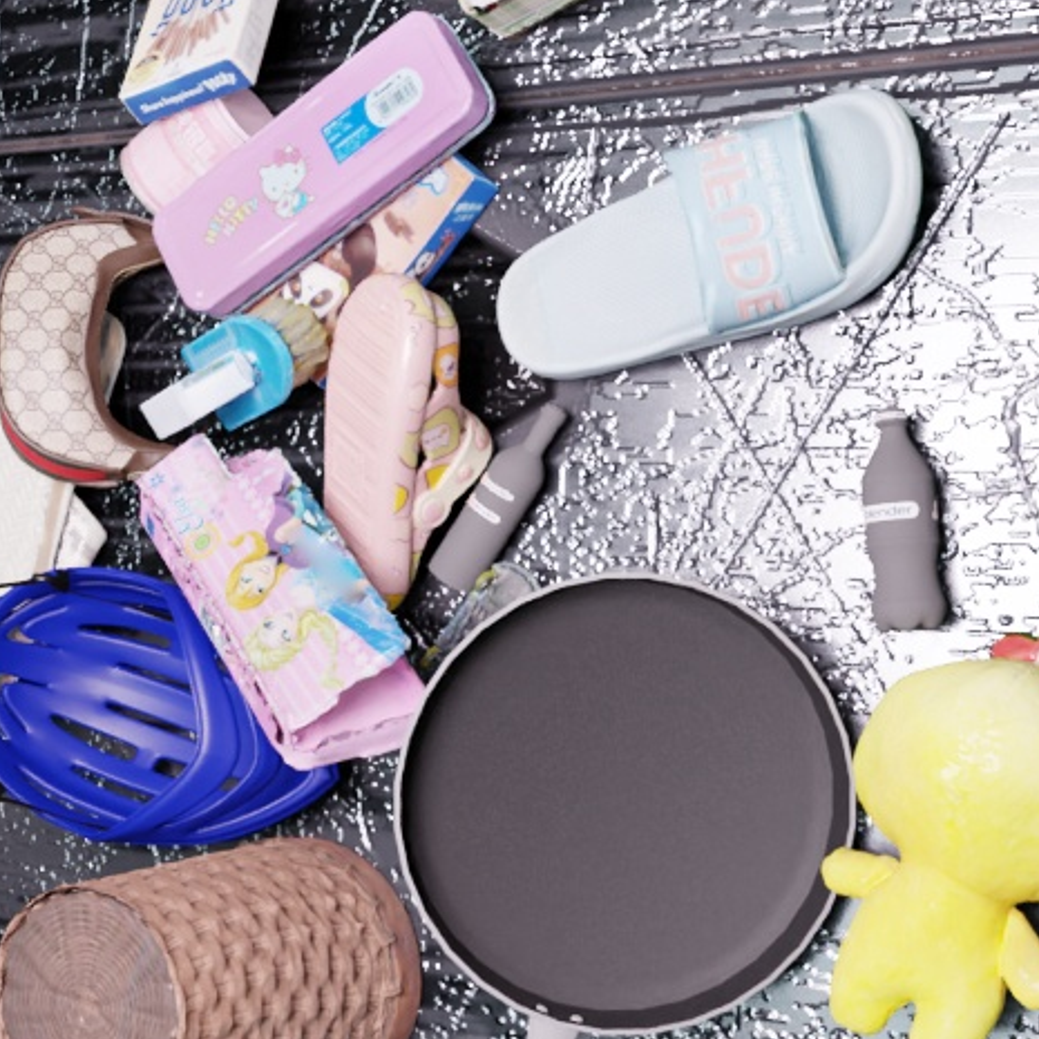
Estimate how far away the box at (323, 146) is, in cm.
114.8
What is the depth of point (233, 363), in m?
1.112
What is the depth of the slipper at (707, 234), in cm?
105.1
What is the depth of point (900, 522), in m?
0.986
